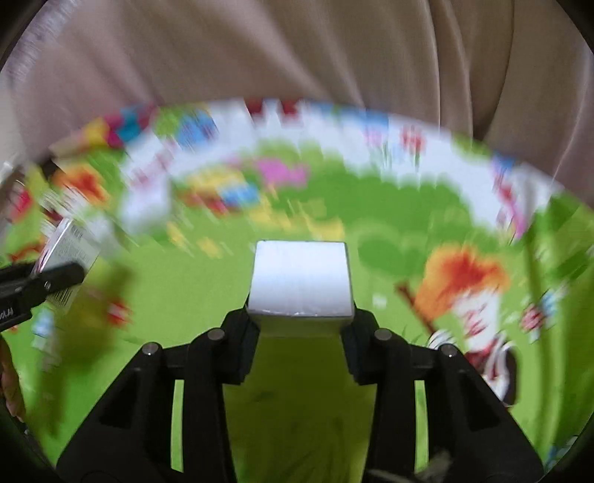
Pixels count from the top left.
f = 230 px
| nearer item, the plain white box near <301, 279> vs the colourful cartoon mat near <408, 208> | plain white box |
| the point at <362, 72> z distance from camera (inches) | 10.3 |
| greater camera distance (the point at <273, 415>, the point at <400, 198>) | point at <400, 198> |
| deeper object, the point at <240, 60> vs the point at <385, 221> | point at <240, 60> |
